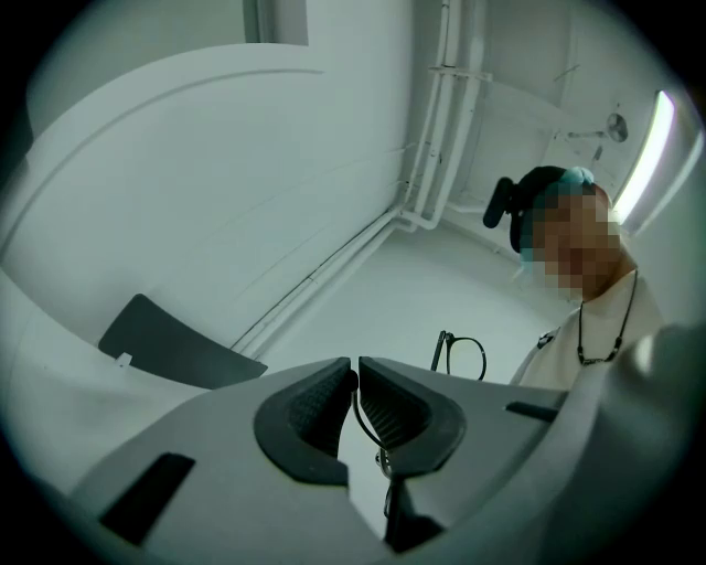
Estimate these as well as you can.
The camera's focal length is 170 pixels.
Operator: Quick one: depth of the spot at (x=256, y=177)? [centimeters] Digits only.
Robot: 48.5
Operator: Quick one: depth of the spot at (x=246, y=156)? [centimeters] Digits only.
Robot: 41.4
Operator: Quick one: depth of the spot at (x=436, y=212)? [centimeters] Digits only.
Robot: 148.0
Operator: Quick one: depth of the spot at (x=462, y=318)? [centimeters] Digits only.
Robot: 124.1
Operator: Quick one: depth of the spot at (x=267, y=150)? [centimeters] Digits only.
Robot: 45.9
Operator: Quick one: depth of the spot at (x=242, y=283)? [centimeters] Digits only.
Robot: 64.9
